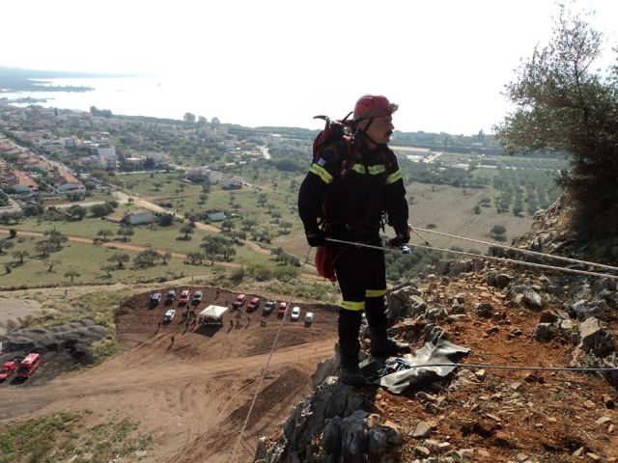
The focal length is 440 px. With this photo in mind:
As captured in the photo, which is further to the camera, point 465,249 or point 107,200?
point 107,200

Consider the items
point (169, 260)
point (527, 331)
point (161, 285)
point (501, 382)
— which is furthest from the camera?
point (169, 260)

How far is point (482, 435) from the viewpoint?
12.6 feet

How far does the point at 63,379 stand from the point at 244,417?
8135 mm

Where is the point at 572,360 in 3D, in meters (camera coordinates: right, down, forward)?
(2.85, 1.40, 4.78)

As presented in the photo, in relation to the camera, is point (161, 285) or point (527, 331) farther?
point (161, 285)

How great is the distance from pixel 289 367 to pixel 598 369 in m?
13.5

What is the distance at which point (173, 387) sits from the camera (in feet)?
53.7

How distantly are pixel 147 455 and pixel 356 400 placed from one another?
1066 cm

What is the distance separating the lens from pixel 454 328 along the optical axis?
18.7 ft

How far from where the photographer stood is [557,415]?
12.9 feet

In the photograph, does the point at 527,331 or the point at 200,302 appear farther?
the point at 200,302

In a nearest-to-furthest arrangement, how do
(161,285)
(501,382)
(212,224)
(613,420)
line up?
(613,420) < (501,382) < (161,285) < (212,224)

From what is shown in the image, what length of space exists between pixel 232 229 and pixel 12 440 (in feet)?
144

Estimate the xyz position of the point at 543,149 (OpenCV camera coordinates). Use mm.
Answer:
(6052, -2109, 11391)

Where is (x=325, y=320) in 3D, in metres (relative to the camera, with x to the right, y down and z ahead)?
(0.83, 4.37, 21.58)

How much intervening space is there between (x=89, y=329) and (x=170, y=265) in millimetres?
18326

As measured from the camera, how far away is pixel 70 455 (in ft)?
41.5

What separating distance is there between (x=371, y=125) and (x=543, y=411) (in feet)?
10.4

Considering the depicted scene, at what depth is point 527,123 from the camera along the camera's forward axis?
11.3m

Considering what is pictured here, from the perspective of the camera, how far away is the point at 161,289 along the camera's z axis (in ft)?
81.3

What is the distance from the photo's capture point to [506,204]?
2719 inches

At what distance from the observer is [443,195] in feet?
254
